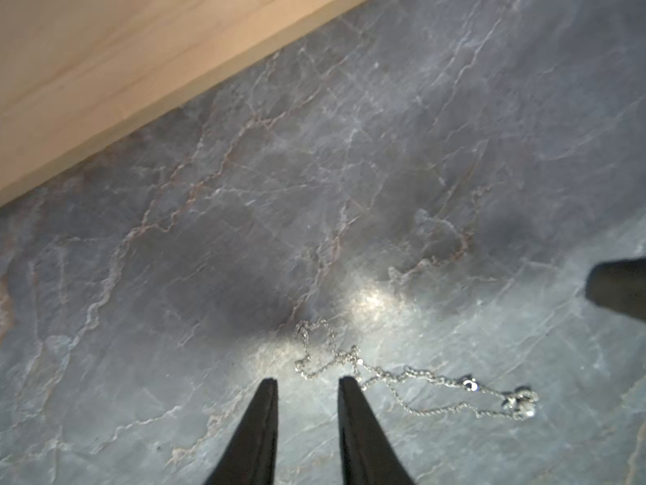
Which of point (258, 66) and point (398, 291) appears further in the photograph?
point (398, 291)

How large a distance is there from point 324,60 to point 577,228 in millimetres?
126

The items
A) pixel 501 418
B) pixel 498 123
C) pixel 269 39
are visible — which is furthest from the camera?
pixel 501 418

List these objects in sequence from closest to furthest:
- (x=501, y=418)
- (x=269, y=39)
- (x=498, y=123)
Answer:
1. (x=269, y=39)
2. (x=498, y=123)
3. (x=501, y=418)

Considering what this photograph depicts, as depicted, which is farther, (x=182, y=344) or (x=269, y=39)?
(x=182, y=344)

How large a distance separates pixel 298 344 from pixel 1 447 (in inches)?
5.51

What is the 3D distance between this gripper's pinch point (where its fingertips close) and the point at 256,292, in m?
0.041

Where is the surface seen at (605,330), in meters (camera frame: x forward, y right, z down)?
(0.138, 0.131, 0.038)

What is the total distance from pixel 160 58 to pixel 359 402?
0.119 metres

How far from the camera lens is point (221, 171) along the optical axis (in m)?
0.103

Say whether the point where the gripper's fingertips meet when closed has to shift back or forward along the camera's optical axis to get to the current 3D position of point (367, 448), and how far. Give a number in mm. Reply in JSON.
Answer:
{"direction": "back", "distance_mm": 29}

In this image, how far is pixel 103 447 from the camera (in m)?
0.118

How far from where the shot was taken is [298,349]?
4.75 inches

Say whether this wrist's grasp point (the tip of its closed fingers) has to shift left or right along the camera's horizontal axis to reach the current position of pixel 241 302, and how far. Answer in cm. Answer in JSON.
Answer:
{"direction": "left", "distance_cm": 2.8}

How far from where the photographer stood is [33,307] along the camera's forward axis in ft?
0.338

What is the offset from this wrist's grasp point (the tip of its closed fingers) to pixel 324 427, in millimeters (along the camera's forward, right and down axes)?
(34, 8, 32)

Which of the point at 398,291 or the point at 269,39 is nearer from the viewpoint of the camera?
the point at 269,39

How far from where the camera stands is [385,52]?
0.103 meters

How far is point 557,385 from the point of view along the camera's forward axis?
5.54 inches

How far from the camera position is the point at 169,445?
0.122m

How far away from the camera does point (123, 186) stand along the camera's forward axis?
9.9 centimetres

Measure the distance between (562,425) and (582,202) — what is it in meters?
0.104

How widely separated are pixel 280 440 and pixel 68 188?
0.445 ft

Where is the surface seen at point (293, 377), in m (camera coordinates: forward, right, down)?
(0.123, -0.014, 0.057)

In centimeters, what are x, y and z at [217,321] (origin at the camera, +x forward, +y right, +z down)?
(11.4, -4.5, 3.2)

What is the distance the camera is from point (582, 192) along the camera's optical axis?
12.3 cm

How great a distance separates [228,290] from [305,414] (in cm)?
6.6
